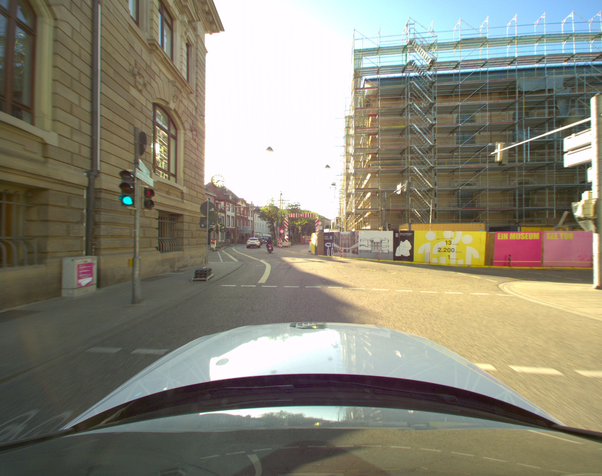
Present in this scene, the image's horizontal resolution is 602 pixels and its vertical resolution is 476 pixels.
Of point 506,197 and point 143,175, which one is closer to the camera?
point 143,175

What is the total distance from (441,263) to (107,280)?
51.1 ft

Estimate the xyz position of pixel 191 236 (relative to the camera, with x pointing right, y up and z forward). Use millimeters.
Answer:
(-6107, 2, 12085)

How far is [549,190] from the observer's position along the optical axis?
2250 centimetres

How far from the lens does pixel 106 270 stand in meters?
6.78

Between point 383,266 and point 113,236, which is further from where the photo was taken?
point 383,266

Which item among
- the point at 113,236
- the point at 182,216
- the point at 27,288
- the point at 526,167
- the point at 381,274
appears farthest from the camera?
the point at 526,167

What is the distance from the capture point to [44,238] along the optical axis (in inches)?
221

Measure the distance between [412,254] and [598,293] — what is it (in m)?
8.19

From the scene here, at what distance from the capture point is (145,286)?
7103 millimetres

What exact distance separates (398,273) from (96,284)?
35.0ft

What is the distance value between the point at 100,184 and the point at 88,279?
9.03 feet

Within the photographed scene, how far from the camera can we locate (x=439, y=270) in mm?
10938

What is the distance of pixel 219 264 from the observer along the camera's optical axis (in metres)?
13.6

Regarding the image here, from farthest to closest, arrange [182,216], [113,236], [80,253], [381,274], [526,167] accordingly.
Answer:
[526,167] → [182,216] → [381,274] → [113,236] → [80,253]

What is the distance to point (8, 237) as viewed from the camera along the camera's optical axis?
5100 mm

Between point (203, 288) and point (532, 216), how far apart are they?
31.0 metres

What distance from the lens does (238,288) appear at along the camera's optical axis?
6.90 meters

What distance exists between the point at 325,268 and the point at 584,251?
46.9 ft

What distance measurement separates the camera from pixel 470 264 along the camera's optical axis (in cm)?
1300

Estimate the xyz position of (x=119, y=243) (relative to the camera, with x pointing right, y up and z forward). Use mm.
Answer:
(-6044, -234, 7324)

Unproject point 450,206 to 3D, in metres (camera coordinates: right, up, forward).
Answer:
(13.89, 2.85, 21.57)
